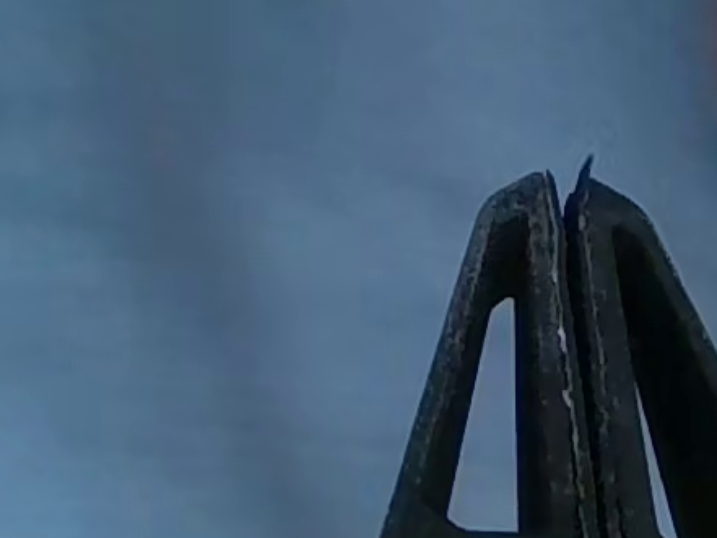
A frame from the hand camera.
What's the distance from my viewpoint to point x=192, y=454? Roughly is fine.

16 centimetres

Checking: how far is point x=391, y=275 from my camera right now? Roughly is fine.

16 centimetres

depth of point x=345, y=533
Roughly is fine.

17 centimetres

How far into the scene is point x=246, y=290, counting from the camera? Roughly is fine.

16 centimetres

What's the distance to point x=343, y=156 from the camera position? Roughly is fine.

16 centimetres

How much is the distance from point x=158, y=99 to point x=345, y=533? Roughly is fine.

7 centimetres

